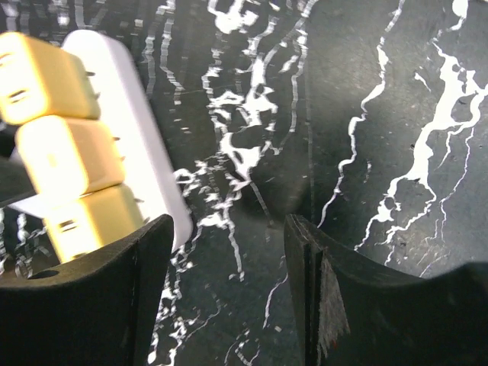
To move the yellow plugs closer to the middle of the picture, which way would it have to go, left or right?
right
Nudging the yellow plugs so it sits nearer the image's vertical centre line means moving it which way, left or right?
right
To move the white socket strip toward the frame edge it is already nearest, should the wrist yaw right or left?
right
